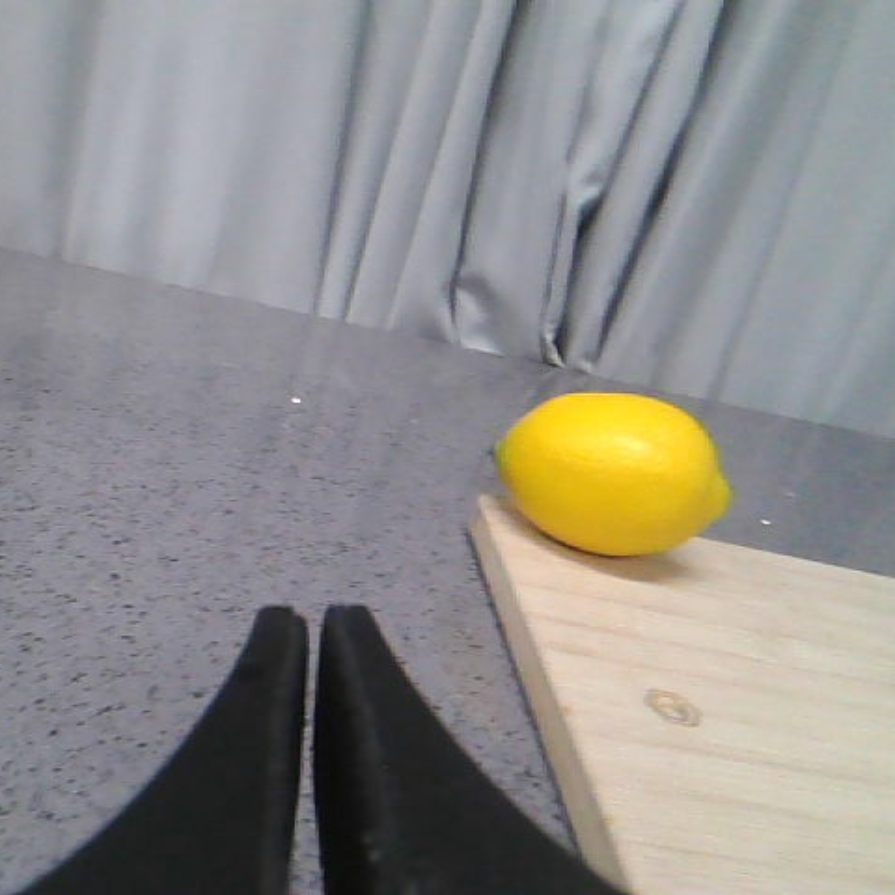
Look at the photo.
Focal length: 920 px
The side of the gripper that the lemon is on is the right.
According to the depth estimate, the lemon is 34.5 centimeters from the camera.
